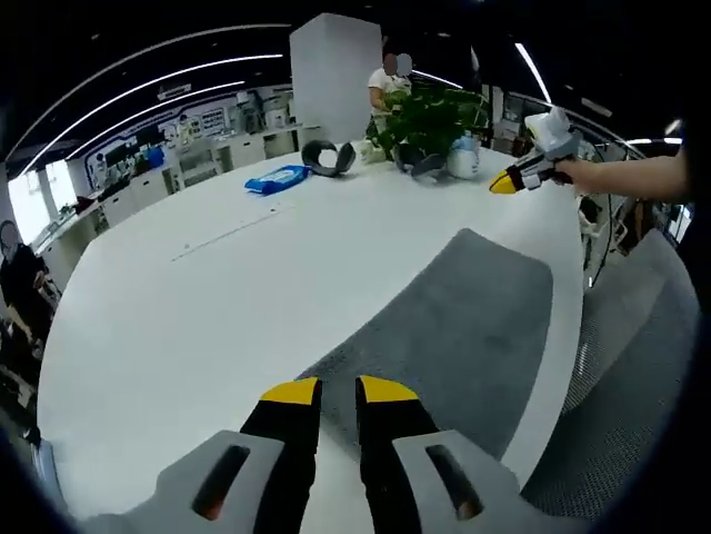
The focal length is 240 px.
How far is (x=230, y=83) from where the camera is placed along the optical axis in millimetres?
3934

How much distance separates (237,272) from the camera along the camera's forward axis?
0.321 m

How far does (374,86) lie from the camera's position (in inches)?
49.52

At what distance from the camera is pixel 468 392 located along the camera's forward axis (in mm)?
170

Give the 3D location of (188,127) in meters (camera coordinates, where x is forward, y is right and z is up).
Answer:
(4.031, -3.910, 3.553)

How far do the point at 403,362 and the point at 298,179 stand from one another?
1.880 feet

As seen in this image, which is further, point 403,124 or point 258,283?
point 403,124

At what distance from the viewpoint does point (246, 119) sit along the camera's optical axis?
2.678 metres

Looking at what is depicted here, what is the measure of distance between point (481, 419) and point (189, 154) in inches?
116.13

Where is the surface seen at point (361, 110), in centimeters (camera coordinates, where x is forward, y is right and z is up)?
(276.4, 22.1, 225.7)

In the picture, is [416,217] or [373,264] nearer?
[373,264]

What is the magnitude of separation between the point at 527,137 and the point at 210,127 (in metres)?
8.394

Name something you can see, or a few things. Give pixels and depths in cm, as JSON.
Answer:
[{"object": "grey towel", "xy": [456, 323], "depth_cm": 23.2}]

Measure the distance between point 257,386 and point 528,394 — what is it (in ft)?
0.866

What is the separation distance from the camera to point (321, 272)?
0.313 meters

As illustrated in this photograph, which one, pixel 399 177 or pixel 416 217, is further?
pixel 399 177

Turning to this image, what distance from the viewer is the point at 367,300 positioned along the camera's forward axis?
269 mm

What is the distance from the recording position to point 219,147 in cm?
210.0
